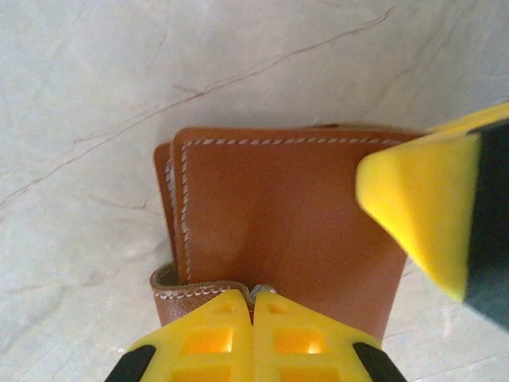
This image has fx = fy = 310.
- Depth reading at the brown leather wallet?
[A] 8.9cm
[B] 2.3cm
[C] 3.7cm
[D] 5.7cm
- [A] 8.9cm
